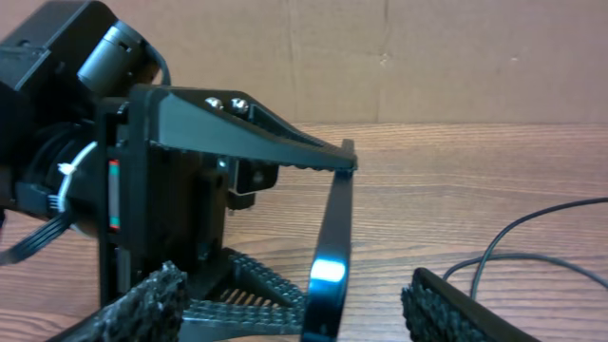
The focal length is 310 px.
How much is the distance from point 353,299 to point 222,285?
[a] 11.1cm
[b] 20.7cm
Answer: b
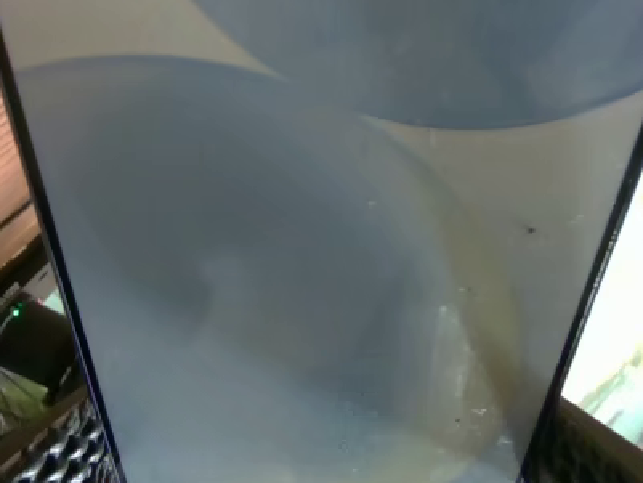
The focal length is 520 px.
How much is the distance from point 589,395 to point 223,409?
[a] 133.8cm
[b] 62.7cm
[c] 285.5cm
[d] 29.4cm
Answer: a
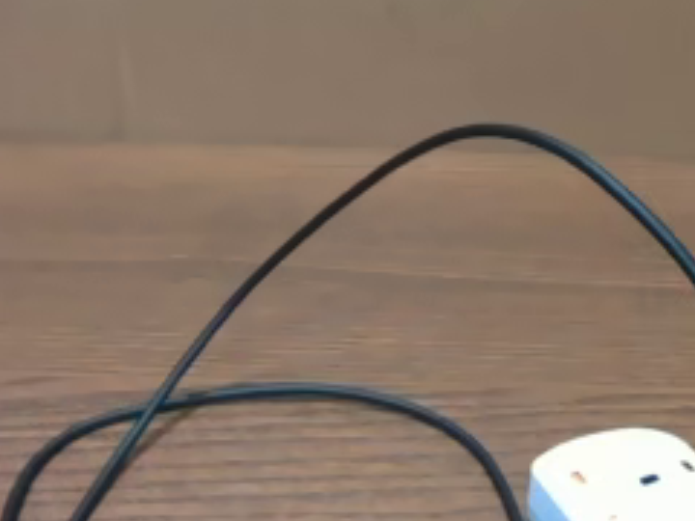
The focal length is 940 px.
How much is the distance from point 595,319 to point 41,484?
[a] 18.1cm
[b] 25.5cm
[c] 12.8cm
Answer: b
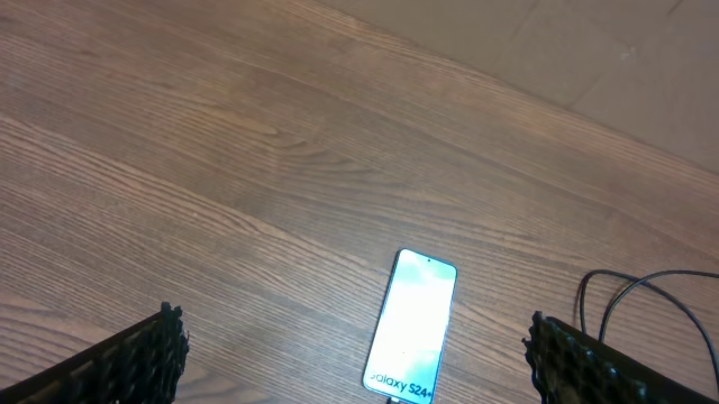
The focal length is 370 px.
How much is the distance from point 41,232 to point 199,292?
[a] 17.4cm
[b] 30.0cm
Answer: a
